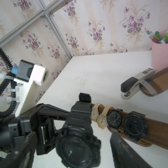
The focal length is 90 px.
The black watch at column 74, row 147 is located 1.5 cm from the end effector's fingertips.
